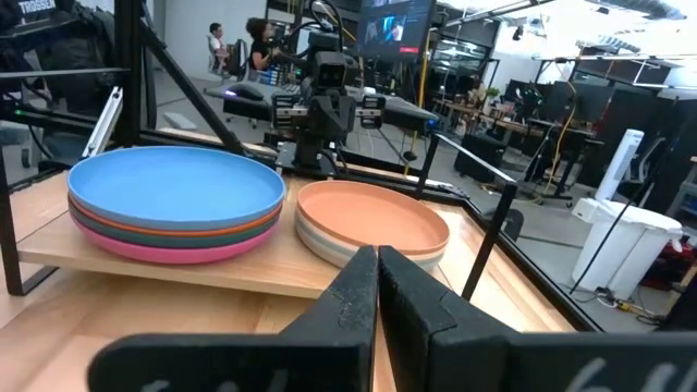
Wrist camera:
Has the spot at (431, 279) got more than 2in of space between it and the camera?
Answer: yes
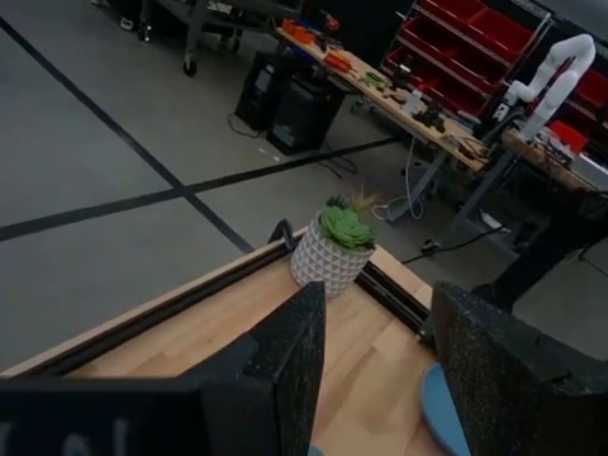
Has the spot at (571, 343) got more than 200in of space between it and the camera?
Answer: no
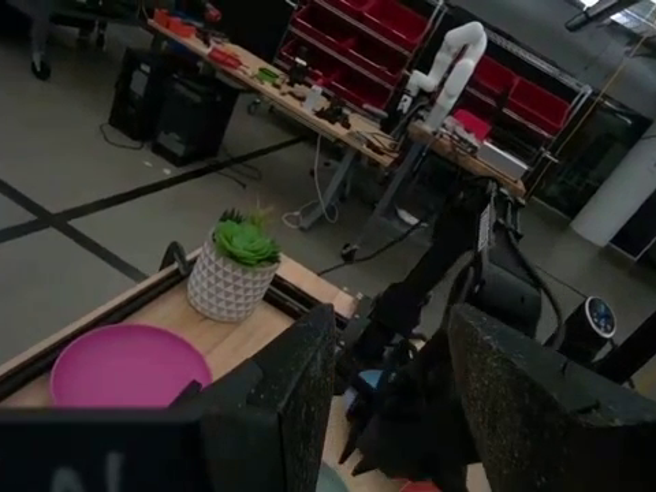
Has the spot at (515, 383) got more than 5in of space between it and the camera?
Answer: no
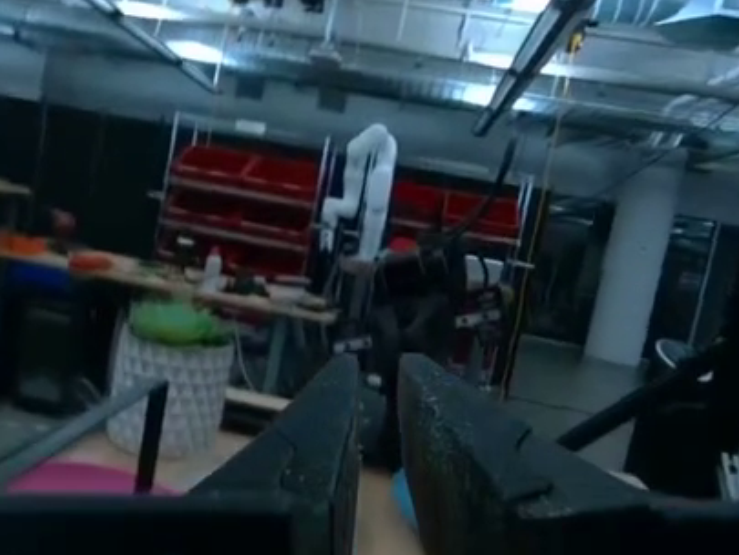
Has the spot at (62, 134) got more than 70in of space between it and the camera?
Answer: yes
